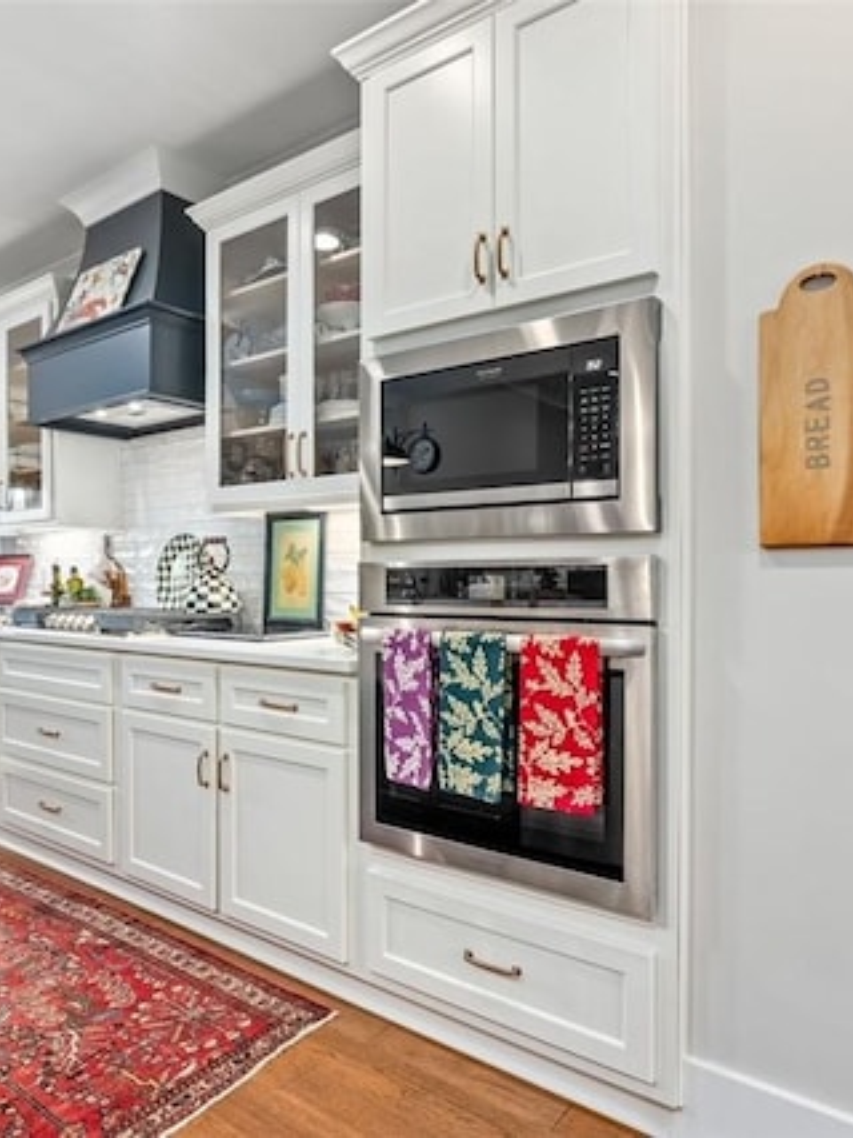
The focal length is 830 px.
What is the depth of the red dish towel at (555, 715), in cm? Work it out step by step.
Opposite edges: (561, 635), (561, 814)
True size ≈ 36.8 cm
Apparent size = 814 - 635 = 179 px
Depth = focal length · true size / apparent size = 830 · 36.8 / 179 = 170.6 cm
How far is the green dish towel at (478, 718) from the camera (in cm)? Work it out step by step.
Opposite edges: (475, 631), (473, 801)
True size ≈ 37.5 cm
Apparent size = √((475 - 473)² + (801 - 631)²) = 170 px
Depth = focal length · true size / apparent size = 830 · 37.5 / 170 = 183.1 cm
